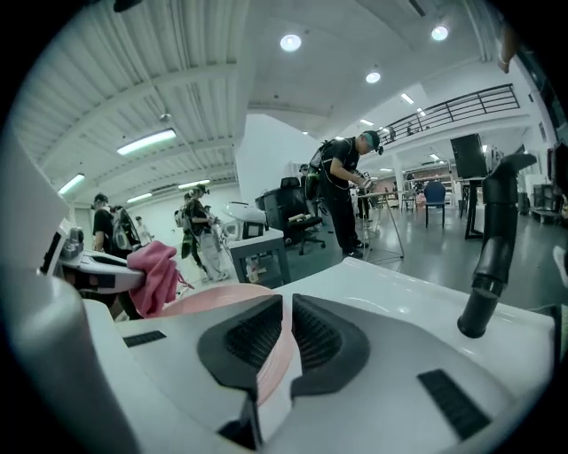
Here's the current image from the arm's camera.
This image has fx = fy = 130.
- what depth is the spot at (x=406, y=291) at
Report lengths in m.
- I'd say 0.2 m.
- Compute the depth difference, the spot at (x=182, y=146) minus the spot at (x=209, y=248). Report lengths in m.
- My estimate is 0.4 m.
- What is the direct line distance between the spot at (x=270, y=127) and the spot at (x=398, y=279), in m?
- Close to 4.4 m.
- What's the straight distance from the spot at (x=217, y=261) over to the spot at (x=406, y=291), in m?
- That's roughly 2.3 m.
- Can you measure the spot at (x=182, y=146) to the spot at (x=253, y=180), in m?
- About 1.9 m.
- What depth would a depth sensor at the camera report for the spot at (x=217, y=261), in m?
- The depth is 2.0 m.
